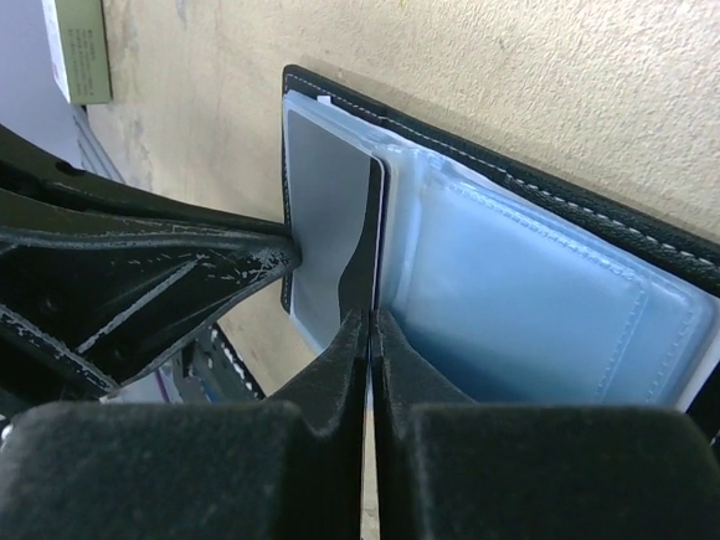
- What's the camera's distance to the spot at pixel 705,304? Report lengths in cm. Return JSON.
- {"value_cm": 7.5}
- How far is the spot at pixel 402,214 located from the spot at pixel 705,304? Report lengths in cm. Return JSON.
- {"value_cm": 7.1}
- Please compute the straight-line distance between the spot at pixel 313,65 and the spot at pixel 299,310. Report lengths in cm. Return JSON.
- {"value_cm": 9.3}
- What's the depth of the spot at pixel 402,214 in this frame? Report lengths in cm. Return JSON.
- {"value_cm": 12.8}
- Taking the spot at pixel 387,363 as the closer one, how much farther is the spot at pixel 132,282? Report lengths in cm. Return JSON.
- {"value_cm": 6.8}
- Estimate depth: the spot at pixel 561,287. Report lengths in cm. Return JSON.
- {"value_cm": 9.5}
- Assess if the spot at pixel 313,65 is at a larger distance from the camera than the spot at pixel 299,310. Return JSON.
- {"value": false}
